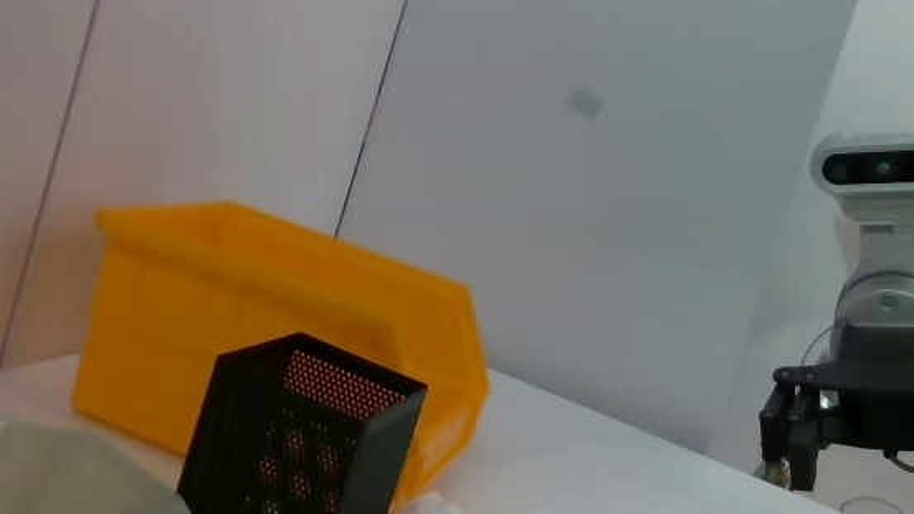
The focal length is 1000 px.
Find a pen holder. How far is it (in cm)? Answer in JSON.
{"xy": [306, 425], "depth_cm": 40.8}
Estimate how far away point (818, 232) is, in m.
2.494
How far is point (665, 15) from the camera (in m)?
0.905
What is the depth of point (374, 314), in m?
0.520
